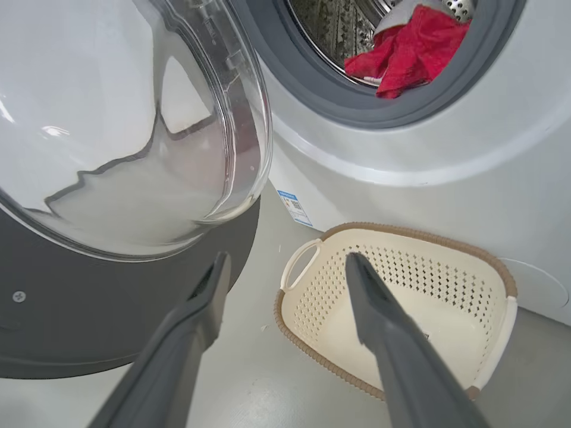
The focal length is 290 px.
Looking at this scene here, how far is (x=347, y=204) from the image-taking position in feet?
1.711

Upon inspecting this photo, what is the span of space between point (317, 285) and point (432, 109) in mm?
330

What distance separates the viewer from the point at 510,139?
26.1 centimetres

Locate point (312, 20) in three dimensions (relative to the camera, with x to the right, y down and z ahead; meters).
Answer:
(0.039, -0.282, 0.421)

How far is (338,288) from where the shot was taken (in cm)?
55.0

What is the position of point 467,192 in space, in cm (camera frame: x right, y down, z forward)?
(20.0, -2.4, 32.5)

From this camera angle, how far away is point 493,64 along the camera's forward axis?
0.776 feet

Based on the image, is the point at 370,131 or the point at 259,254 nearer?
the point at 370,131

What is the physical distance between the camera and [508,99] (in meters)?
0.245

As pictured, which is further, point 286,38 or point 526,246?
point 286,38

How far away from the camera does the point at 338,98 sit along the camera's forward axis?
0.401 m

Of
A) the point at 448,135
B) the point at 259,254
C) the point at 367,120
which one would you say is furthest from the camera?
the point at 259,254

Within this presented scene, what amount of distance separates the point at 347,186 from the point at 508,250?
0.226m

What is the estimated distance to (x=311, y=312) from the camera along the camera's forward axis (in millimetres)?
509

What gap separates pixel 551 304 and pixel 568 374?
9.3 cm

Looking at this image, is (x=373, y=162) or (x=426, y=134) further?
(x=373, y=162)

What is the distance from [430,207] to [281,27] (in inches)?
12.50

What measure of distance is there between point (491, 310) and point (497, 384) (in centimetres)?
10.5

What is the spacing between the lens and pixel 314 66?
0.422 m

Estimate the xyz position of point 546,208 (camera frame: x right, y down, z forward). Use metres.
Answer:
(0.245, -0.005, 0.274)

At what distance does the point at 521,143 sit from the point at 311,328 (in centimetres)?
39.7

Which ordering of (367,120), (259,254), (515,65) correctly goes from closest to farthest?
(515,65), (367,120), (259,254)

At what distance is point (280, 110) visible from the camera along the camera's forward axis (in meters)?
0.470
